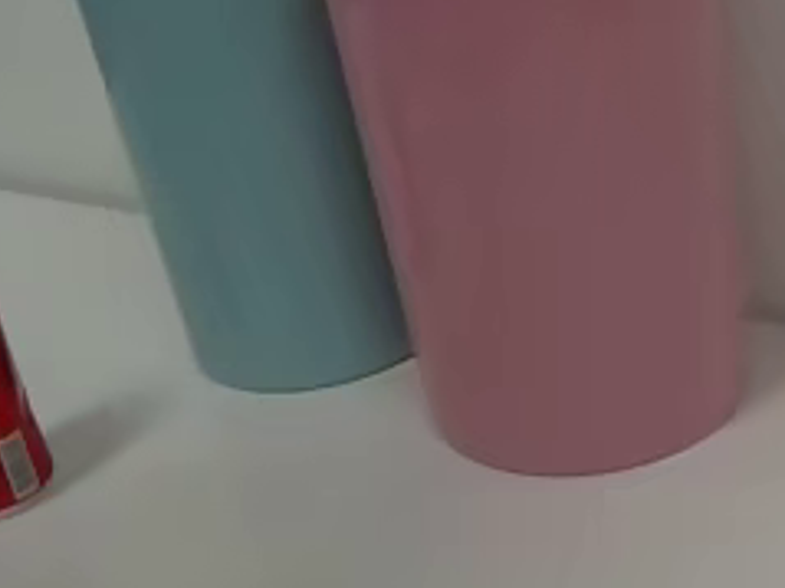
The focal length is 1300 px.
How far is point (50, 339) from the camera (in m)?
0.75
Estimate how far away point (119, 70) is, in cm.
58.1
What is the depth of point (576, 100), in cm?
46.2
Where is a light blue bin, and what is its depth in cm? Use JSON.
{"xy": [218, 57], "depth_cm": 56.0}
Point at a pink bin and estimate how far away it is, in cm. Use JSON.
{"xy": [546, 123], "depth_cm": 46.6}
